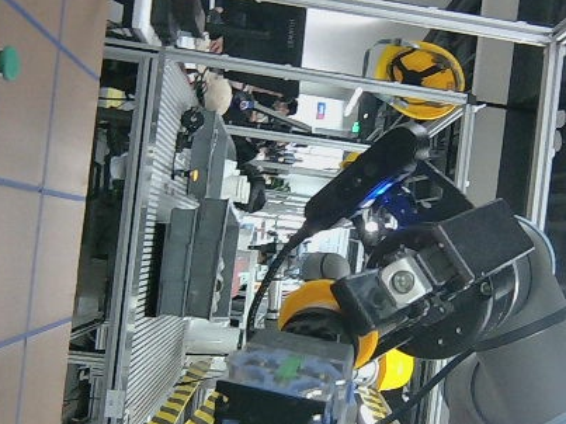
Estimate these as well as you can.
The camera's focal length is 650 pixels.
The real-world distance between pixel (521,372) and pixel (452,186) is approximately 15.1 cm.
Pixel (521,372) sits 42.7 cm from the camera.
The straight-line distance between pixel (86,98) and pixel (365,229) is 100.9 cm.
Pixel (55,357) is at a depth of 125.1 cm.
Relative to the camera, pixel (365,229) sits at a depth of 38.4 cm.
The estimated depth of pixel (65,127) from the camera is 117.9 cm.
